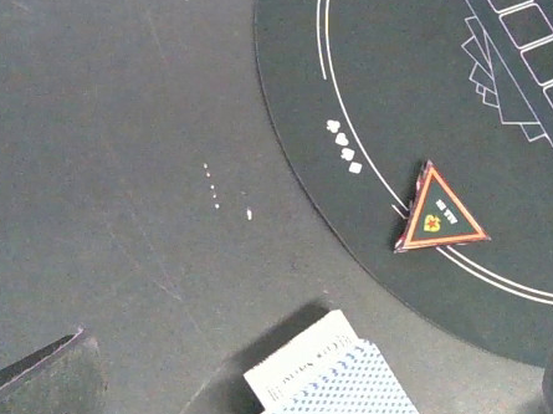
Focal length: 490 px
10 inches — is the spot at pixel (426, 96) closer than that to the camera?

no

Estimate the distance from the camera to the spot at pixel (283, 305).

11.8 inches

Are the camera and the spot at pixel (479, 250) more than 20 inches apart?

no

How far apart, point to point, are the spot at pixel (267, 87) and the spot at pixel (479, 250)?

7.2 inches

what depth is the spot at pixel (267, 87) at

13.1 inches

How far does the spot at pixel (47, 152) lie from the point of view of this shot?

11.8 inches

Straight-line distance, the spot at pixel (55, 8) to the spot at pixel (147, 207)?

5.7 inches

